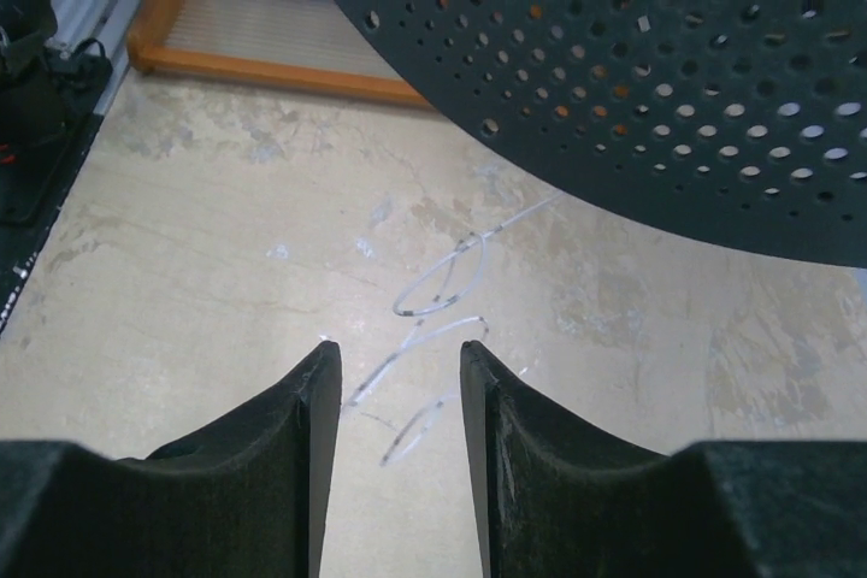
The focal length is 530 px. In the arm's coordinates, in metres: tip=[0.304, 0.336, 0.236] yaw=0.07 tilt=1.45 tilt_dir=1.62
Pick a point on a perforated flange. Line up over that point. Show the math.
Perforated flange: pixel (668, 107)
Going straight down, the gripper lands at: (368, 500)
Gap right in the image ≈ 0.033 m
Gap up in the image ≈ 0.000 m
Image right, in the arm's axes = (cos(yaw), sin(yaw)) = (cos(0.07), sin(0.07)) = (0.998, 0.070)
Image up, in the arm's axes = (-sin(yaw), cos(yaw)) = (-0.070, 0.998)
Move = gap right · image right + gap up · image up = 0.033 · (0.998, 0.070) + 0.000 · (-0.070, 0.998) = (0.033, 0.002) m
New position = tip + move = (0.304, 0.336) + (0.033, 0.002) = (0.337, 0.338) m
Distance to move = √(0.033² + 0.002²) = 0.033 m
Already lined up (within 0.02 m)? 0.033 ≥ 0.02, so no
